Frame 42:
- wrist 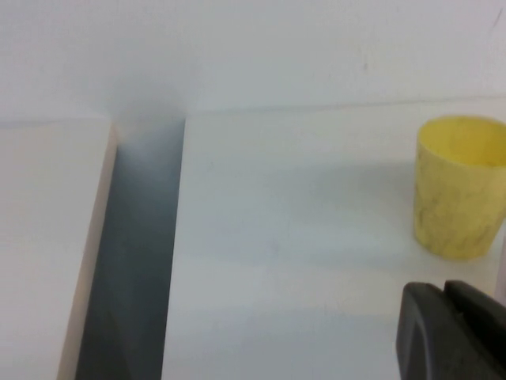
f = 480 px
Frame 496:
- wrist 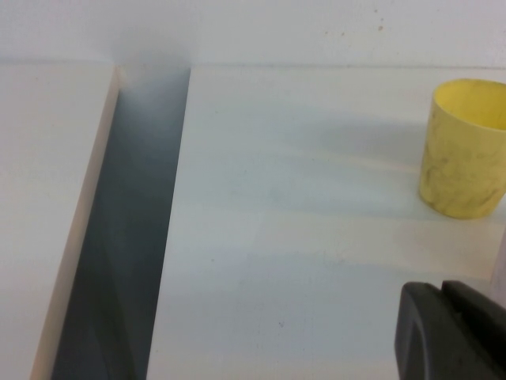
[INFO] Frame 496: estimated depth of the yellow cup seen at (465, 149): 33 centimeters
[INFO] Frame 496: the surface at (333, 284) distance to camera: 32 centimeters
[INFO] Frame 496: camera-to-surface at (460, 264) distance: 33 centimeters
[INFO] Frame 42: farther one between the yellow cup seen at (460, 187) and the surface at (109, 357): The surface at (109, 357)
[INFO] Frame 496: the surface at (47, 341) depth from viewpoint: 30 centimeters
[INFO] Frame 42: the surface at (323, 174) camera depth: 48 centimeters
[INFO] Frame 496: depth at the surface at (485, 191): 34 centimeters
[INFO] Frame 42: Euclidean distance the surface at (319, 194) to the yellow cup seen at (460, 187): 15 centimeters
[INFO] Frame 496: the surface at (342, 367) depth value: 27 centimeters
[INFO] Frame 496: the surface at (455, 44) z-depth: 57 centimeters
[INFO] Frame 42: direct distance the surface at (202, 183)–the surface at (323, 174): 12 centimeters
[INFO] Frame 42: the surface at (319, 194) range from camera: 45 centimeters
